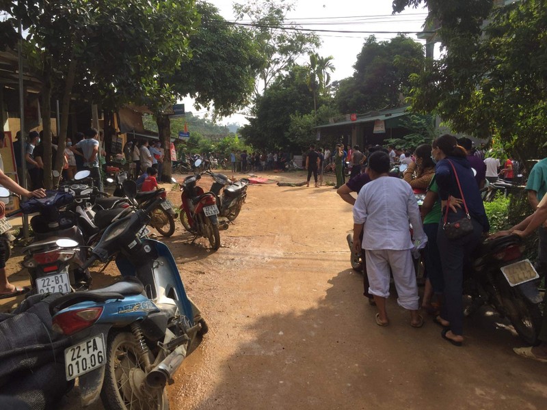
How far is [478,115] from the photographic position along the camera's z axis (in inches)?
227

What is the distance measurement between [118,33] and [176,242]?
3241mm

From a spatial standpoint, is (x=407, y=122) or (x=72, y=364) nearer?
(x=72, y=364)

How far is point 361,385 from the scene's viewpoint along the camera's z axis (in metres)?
2.85

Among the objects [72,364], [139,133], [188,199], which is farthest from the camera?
[139,133]

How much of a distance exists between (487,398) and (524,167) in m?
4.94

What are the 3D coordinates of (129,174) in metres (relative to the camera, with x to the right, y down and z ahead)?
(-5.05, -1.07, 14.78)

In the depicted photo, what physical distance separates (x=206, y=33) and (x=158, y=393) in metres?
14.9

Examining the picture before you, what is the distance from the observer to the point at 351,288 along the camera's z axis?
4738mm

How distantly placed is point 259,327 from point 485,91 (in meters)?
4.09

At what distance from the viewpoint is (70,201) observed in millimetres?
4340

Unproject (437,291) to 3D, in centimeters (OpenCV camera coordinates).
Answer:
(152, 80, 391)

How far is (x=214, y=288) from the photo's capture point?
481 cm

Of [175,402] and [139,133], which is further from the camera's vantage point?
[139,133]

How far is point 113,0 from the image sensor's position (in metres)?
6.25

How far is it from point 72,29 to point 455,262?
565 centimetres

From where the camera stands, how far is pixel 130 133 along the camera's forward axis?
19.8m

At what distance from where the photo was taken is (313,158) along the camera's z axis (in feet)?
50.5

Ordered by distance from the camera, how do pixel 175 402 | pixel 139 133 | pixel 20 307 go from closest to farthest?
pixel 20 307
pixel 175 402
pixel 139 133

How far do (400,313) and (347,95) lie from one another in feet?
83.2

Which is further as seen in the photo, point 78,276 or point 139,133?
point 139,133

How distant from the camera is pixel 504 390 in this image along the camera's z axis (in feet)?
9.08

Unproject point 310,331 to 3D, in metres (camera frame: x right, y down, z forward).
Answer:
(0.32, 1.10, 3.67)
